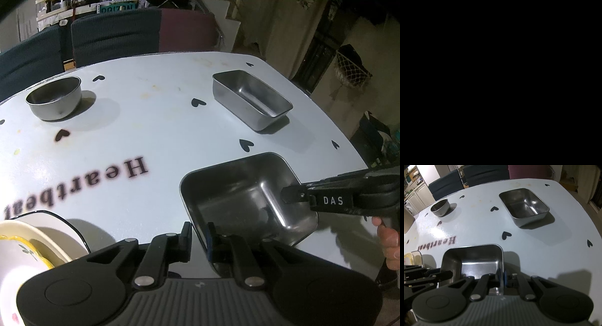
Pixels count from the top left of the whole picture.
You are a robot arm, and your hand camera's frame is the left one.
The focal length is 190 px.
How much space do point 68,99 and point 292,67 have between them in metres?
2.718

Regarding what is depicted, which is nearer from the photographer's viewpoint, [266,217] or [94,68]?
[266,217]

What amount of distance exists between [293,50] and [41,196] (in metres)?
2.834

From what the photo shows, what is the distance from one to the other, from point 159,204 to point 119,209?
0.044 m

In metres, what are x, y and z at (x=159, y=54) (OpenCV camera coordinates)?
(-0.110, -0.344, 0.405)

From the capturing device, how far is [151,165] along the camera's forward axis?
225 millimetres

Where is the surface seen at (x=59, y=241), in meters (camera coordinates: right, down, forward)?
(-0.140, 0.058, 0.139)

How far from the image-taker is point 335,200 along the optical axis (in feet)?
0.430

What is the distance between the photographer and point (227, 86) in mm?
316

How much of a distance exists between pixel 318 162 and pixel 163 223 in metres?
0.290

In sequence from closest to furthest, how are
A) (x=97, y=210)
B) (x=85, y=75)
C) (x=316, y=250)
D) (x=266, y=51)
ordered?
(x=97, y=210), (x=316, y=250), (x=85, y=75), (x=266, y=51)

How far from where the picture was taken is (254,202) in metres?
0.205

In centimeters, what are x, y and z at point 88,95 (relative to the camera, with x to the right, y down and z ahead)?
(-20.9, -16.1, 27.4)

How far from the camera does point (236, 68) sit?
42.8cm

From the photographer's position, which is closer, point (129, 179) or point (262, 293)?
point (262, 293)

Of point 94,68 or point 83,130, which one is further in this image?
point 94,68

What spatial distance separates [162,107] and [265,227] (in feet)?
0.775

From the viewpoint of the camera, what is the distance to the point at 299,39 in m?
1.634

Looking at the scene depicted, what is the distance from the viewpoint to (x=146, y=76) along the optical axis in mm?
332

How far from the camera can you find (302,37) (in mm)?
1573

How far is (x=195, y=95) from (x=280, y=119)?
176 mm

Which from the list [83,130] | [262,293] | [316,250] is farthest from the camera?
[83,130]

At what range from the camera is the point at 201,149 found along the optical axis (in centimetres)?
25.4
